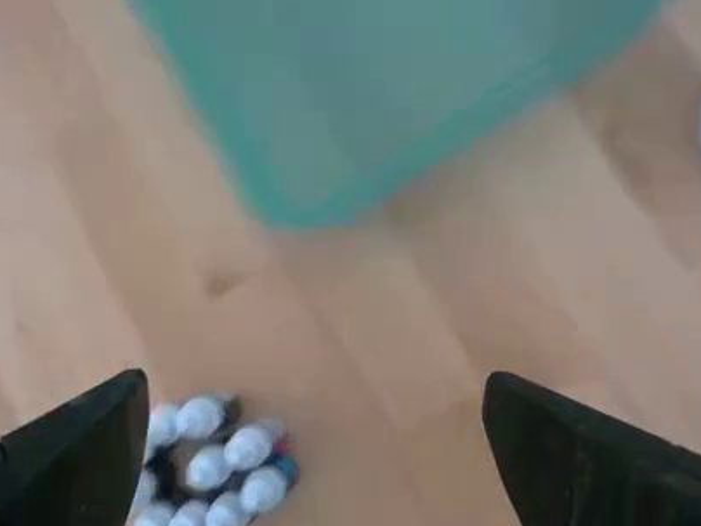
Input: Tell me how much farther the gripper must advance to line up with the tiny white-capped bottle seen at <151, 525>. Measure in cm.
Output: 10.8
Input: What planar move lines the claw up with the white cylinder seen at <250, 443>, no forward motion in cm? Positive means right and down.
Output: (-2.0, +8.1)
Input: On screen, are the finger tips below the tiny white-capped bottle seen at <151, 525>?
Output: no
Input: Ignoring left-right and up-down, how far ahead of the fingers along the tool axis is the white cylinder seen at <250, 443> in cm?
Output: 10.9
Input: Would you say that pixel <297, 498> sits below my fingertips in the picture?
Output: yes
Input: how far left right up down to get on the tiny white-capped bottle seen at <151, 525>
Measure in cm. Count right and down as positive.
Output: (-6.6, +12.3)
